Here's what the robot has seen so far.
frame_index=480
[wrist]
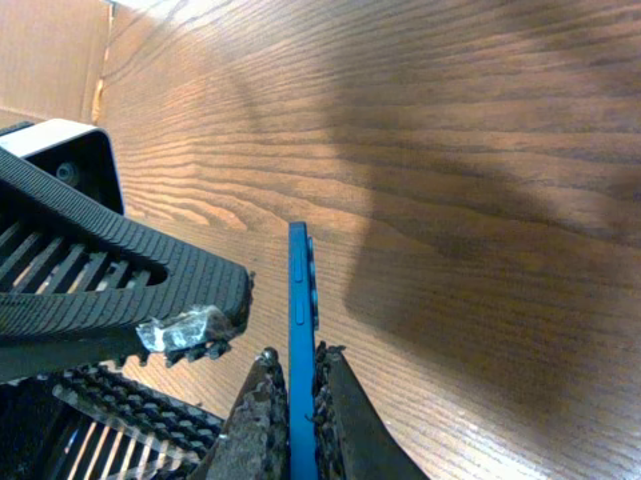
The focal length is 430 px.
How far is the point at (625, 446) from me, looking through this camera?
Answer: 14.3cm
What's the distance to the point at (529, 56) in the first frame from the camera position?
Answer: 18.1cm
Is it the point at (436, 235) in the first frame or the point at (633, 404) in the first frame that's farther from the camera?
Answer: The point at (436, 235) in the first frame
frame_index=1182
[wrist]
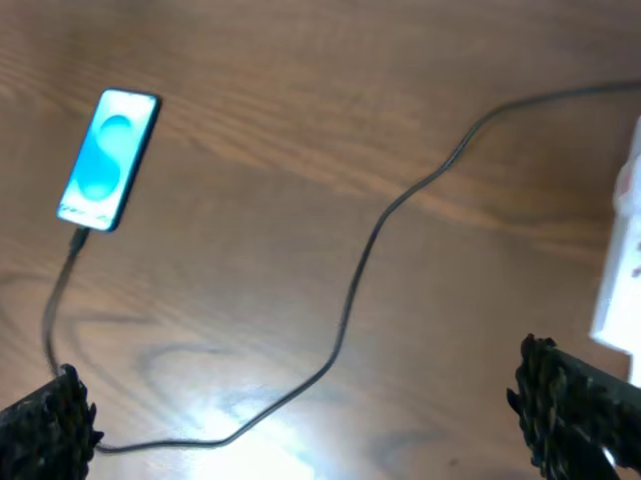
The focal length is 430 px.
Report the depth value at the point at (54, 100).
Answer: 49.1cm
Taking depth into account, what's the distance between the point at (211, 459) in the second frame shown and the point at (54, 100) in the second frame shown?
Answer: 44.0cm
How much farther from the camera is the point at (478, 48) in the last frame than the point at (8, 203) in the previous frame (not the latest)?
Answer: 35.9cm
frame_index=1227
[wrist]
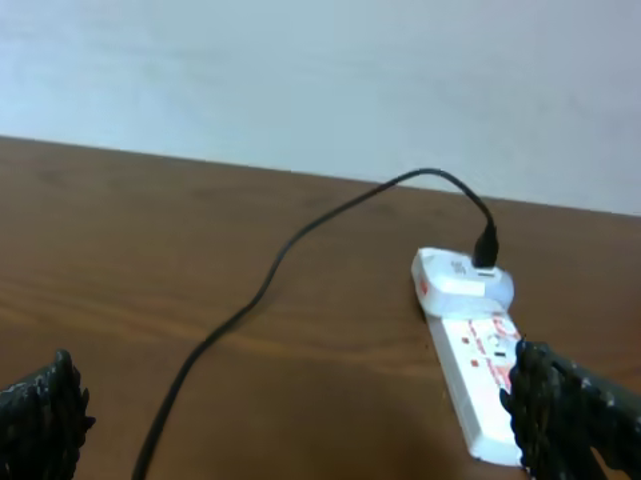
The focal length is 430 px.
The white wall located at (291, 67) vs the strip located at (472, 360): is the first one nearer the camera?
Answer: Nope
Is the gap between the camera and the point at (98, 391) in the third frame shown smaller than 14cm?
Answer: Nope
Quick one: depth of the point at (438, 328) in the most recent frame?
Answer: 35.9cm
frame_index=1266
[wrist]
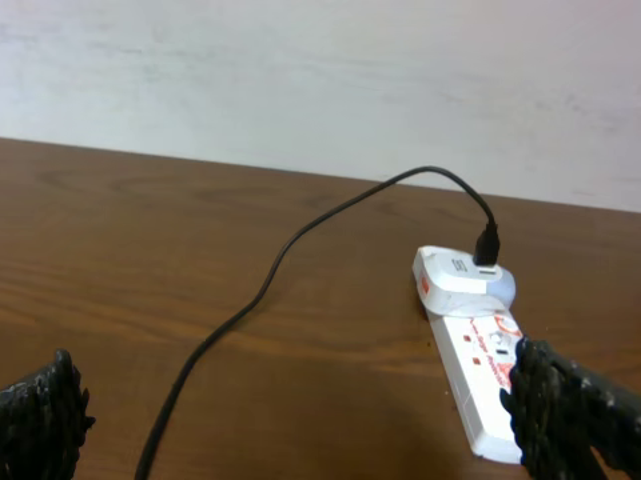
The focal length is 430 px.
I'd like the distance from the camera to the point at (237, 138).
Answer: 60.6cm
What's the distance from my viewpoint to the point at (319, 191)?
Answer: 59.1cm
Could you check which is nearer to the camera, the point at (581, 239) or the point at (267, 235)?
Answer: The point at (267, 235)
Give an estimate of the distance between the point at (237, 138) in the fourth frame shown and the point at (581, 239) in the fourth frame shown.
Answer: 47.0cm
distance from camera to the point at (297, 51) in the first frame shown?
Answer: 30.3cm
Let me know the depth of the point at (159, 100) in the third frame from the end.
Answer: 47.2cm
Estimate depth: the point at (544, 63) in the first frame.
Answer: 17.6cm
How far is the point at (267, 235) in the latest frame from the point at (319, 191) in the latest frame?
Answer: 14.3cm
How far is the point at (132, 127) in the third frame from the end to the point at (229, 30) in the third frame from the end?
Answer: 15.4cm
